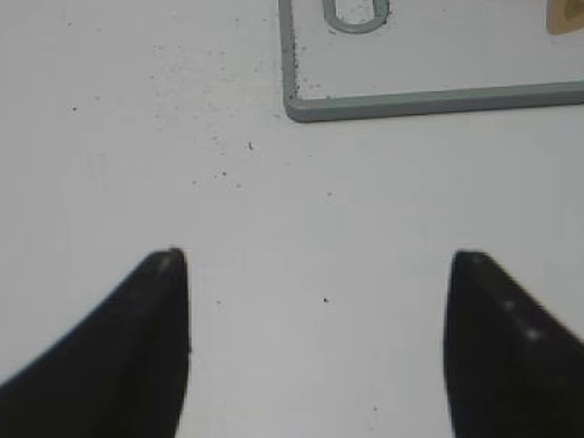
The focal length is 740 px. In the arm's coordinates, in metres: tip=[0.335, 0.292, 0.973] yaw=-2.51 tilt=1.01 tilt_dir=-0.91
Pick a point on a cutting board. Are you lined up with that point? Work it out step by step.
Cutting board: pixel (511, 95)
Where the gripper would land, going straight down: below the image
Error right in the image ~ 0.100 m
Error up in the image ~ 0.212 m
Image right, in the arm's axes = (cos(yaw), sin(yaw)) = (cos(-2.51), sin(-2.51)) = (-0.807, -0.590)
Image up, in the arm's axes = (-sin(yaw), cos(yaw)) = (0.590, -0.807)
Move = error right * image right + error up * image up = 0.100 * (-0.807, -0.590) + 0.212 * (0.590, -0.807) = (0.044, -0.230) m
Target = tip + move = (0.335, 0.292) + (0.044, -0.230) = (0.379, 0.062) m
Distance to move = sqrt(0.044**2 + (-0.230)**2) = 0.234 m
Lined up (within 0.02 m)? 0.234 >= 0.02, so no
